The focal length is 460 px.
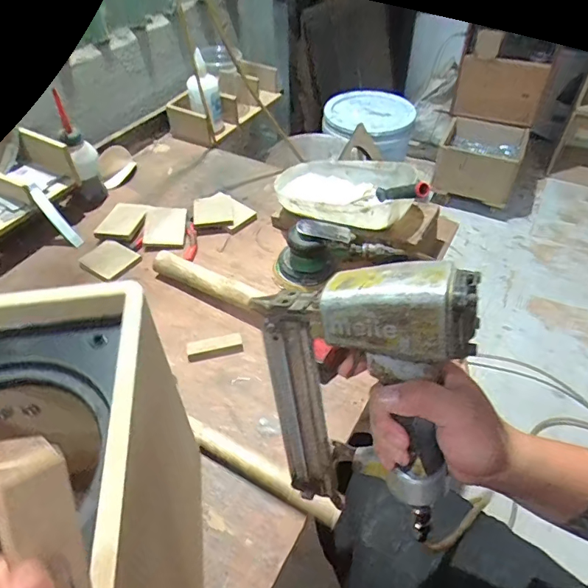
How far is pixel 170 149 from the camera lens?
3.339ft

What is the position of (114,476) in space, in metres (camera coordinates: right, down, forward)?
(-0.102, 0.103, 0.259)

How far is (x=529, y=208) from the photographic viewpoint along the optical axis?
1673 millimetres

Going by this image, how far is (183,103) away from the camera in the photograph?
102.2 centimetres

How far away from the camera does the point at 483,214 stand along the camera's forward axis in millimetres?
1666

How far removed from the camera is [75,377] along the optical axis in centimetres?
33.4

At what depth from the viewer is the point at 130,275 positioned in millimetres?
764

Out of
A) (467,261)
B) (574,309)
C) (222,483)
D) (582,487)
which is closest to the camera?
(582,487)

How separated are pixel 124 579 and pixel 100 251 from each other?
63.3 centimetres

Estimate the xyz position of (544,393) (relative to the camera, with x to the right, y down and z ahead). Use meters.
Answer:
(0.659, 0.260, 1.203)

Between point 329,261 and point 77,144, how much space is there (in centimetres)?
50.9

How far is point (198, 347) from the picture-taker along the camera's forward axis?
0.67 m

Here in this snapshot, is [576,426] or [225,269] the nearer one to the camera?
[225,269]

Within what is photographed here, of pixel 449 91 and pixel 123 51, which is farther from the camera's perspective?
pixel 449 91

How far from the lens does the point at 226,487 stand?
0.55 meters

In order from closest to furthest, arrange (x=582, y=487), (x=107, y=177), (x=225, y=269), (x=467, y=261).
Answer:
1. (x=582, y=487)
2. (x=225, y=269)
3. (x=107, y=177)
4. (x=467, y=261)

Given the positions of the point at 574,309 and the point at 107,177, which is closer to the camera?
the point at 107,177

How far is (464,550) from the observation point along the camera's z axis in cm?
47.4

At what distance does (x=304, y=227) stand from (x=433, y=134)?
1314mm

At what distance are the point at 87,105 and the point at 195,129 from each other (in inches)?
8.84

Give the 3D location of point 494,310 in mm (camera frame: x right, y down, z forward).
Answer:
(593, 49, 1351)

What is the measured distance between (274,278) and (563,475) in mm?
514

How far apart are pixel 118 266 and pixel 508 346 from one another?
1.06m
